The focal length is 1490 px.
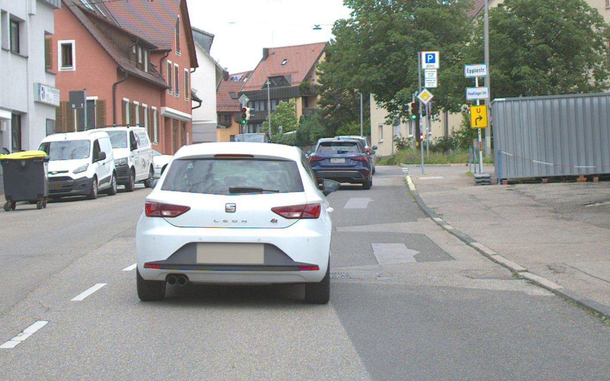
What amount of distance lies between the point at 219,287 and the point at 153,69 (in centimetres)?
5510

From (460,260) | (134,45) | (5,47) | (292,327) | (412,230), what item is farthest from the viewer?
(134,45)

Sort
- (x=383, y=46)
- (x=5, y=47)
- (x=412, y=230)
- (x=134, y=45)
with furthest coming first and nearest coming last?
(x=383, y=46)
(x=134, y=45)
(x=5, y=47)
(x=412, y=230)

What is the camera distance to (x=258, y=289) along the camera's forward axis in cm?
1248

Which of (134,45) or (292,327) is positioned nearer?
(292,327)

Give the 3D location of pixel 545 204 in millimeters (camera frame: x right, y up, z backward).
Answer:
(4762, -278, -29766)

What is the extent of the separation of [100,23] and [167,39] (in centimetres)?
1006

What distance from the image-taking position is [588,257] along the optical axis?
17881 millimetres

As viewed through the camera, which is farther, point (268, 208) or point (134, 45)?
point (134, 45)

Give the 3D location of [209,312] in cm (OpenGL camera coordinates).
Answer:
(-81, -103, -1266)

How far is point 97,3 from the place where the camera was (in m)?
68.3

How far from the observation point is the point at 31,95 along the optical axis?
4726 cm

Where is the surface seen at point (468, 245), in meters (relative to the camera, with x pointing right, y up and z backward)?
(2.28, -0.76, -20.90)

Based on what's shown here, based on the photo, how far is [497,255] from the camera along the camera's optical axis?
19.1 m

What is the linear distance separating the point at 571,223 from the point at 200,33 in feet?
187

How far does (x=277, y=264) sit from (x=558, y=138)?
88.0ft

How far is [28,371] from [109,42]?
182 feet

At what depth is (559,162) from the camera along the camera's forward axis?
38.2 metres

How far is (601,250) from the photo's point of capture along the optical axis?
1843 cm

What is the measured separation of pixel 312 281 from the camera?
12470 millimetres

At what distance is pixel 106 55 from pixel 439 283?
49.9m

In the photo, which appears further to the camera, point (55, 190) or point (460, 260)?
point (55, 190)

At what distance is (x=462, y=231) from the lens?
23.4 m
